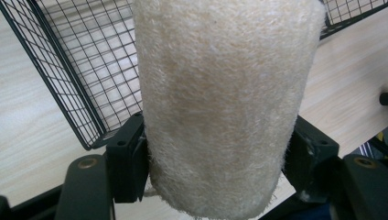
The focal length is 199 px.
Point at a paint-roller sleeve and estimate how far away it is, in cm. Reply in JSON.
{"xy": [220, 104], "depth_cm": 5.1}
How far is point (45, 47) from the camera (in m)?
0.198
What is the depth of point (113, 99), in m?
0.219
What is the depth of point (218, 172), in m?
0.062
